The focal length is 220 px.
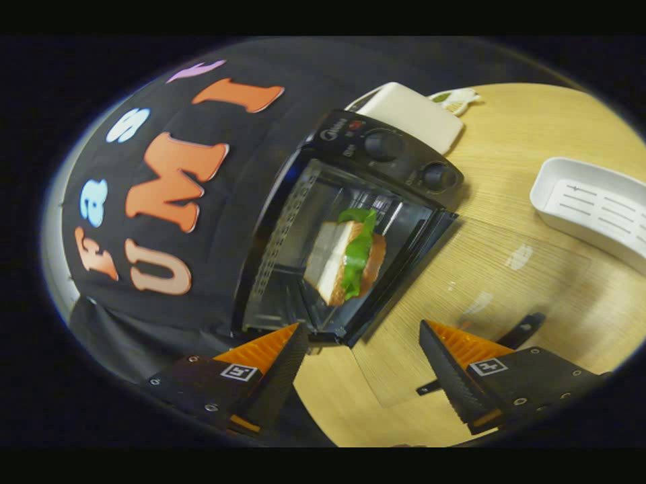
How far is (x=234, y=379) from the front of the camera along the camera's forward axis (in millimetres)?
67

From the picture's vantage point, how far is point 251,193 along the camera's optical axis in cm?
61.3

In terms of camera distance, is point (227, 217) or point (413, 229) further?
point (227, 217)

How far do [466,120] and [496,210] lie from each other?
0.191m

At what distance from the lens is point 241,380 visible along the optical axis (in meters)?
0.067

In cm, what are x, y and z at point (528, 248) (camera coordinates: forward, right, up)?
(12.6, 17.2, -0.4)

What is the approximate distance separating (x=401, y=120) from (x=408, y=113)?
16mm

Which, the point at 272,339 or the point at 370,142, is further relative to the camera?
the point at 370,142

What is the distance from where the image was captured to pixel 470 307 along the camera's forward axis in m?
0.164

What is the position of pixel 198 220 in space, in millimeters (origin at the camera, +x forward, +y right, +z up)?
(601, -389, 79)

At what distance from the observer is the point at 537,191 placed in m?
0.098

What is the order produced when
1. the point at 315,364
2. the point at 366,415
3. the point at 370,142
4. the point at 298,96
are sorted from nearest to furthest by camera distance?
the point at 370,142 < the point at 366,415 < the point at 315,364 < the point at 298,96

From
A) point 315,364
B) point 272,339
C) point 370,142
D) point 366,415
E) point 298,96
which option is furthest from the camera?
point 298,96

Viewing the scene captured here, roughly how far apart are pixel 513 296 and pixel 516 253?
4.4 cm

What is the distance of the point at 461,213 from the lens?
211mm

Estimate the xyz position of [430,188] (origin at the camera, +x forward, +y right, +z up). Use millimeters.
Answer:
(189, 101, 61)

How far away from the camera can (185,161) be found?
53.0 cm

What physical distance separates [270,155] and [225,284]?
0.486m

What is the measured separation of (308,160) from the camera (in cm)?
16.2

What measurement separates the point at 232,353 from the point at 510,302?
0.685 ft

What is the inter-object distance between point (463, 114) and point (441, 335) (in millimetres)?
358

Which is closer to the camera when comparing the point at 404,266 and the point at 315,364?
the point at 404,266

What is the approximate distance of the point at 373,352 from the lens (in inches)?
10.23
